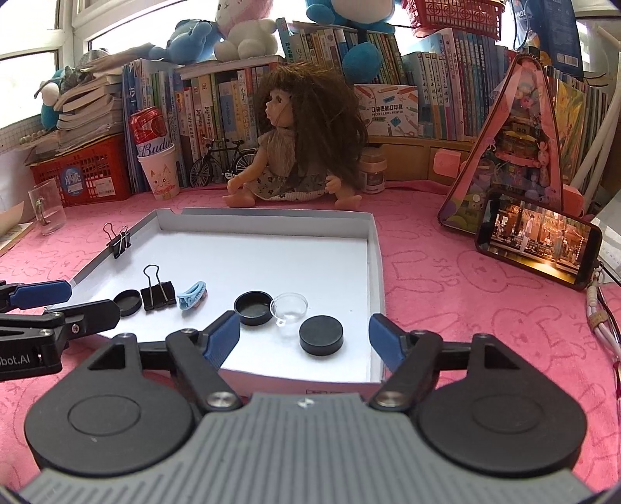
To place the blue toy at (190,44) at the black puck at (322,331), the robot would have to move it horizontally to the right in the image.
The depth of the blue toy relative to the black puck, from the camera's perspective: farther.
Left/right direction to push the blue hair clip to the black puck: right.
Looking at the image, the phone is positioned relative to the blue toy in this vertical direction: down.
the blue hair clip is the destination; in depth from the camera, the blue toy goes closer
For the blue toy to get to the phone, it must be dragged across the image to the right.
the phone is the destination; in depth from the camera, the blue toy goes closer
